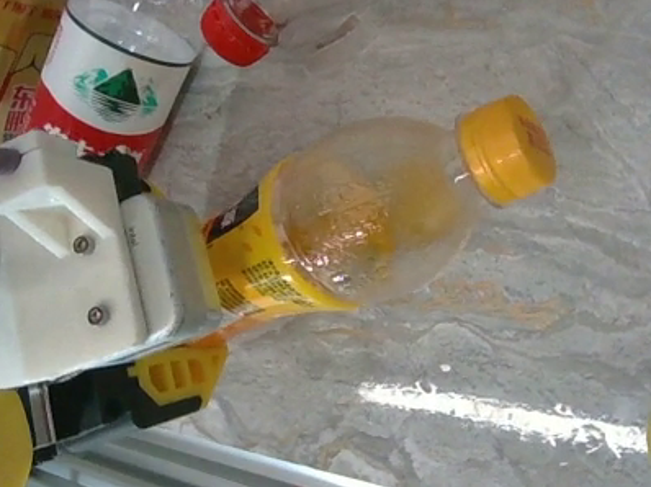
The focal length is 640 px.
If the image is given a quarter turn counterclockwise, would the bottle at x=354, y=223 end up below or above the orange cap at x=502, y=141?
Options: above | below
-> below
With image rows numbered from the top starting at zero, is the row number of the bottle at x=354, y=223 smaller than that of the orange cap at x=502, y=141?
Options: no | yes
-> no
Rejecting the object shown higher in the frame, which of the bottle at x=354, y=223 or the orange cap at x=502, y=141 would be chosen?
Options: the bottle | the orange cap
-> the bottle
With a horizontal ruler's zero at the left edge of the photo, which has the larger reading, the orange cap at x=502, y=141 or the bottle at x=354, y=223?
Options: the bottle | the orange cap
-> the orange cap
